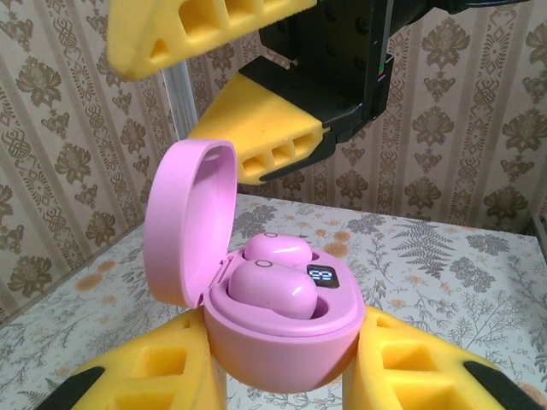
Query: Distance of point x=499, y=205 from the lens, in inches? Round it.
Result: 24 in.
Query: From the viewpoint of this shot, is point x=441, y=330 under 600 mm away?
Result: Yes
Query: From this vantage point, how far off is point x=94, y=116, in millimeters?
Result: Roughly 598 mm from the viewpoint.
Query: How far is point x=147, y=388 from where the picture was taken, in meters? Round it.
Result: The camera is 0.06 m from point x=147, y=388.
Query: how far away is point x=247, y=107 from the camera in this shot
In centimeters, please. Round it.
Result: Maybe 15 cm.
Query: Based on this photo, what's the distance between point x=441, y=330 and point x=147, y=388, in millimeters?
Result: Close to 437 mm.
